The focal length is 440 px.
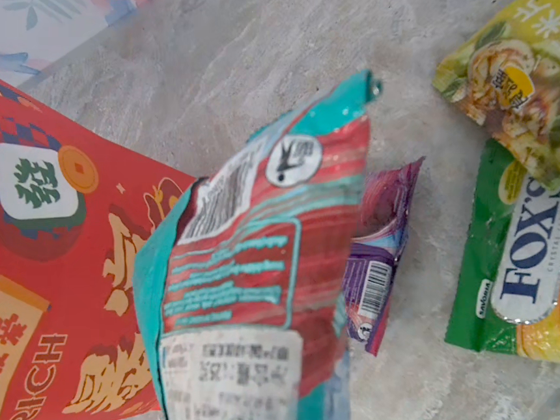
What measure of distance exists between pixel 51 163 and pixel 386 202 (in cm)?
22.1

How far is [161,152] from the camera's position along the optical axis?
49.2 cm

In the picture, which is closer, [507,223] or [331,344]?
[331,344]

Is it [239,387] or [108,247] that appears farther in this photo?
[108,247]

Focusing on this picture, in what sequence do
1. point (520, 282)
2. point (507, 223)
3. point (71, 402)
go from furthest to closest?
1. point (507, 223)
2. point (520, 282)
3. point (71, 402)

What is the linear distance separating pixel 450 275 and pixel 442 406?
3.31 inches

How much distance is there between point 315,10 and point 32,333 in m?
0.368

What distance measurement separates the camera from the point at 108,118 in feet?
1.818

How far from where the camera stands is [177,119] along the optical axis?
0.493 m

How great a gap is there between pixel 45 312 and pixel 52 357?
26 mm

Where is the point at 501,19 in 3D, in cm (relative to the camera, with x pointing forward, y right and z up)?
(33.3, 14.2, 11.3)

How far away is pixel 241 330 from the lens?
7.2cm

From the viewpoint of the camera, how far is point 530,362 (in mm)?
283

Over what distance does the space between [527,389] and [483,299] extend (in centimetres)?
5.8

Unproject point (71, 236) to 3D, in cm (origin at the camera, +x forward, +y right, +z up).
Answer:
(21.9, -11.0, -1.3)

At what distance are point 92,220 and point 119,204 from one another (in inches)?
0.97

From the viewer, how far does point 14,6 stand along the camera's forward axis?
59.4 centimetres

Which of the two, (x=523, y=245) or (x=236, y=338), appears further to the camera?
(x=523, y=245)

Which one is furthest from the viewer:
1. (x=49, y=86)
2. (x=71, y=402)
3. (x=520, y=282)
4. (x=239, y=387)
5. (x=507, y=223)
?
(x=49, y=86)

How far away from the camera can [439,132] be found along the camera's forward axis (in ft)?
1.169

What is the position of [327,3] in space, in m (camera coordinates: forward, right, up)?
(0.440, 0.039, 0.171)

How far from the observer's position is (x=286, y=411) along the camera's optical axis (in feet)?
0.219

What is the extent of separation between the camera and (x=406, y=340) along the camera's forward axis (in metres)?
0.318
